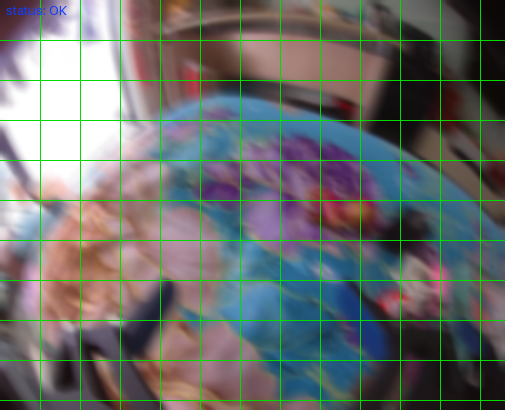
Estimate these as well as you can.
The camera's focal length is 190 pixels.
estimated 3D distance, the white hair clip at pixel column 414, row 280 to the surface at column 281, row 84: 162.4 cm
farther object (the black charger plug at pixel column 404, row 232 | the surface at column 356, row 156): the surface at column 356, row 156
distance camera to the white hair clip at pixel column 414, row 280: 12.8 cm
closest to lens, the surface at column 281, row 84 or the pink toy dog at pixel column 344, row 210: the pink toy dog at pixel column 344, row 210
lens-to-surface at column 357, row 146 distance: 28.4 cm
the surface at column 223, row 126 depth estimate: 29.6 cm
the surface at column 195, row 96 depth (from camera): 105.1 cm
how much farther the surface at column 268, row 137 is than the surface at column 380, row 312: 21.1 cm
